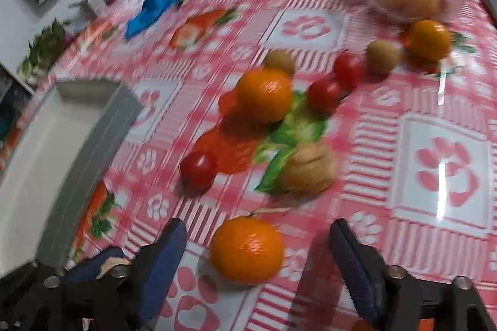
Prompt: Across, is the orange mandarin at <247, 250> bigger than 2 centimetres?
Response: Yes.

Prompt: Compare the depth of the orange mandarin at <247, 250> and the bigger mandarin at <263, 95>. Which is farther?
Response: The bigger mandarin.

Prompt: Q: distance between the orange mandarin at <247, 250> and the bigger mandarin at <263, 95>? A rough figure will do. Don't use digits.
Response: Nine centimetres.

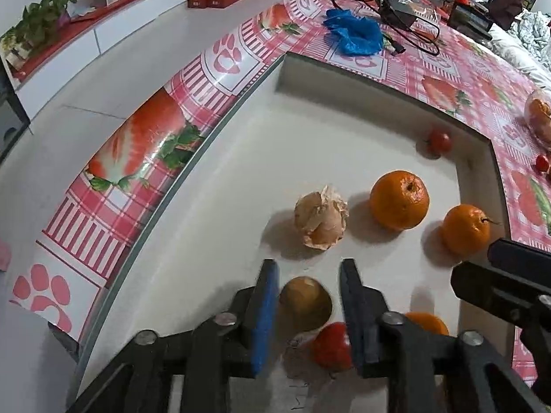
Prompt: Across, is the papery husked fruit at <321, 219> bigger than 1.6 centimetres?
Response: Yes.

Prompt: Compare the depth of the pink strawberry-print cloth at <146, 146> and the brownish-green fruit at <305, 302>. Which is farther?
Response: The pink strawberry-print cloth.

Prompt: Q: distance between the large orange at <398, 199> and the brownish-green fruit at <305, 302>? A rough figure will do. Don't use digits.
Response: Eight centimetres.

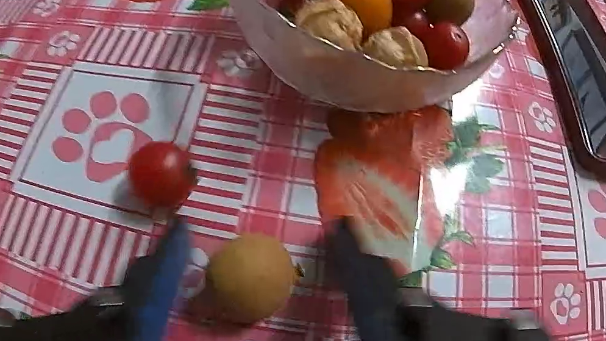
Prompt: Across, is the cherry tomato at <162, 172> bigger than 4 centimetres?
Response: No.

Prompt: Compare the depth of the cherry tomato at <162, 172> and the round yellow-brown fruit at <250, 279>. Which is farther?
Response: The cherry tomato.

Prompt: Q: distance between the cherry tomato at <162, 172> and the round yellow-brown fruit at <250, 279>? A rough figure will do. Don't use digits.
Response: Five centimetres.

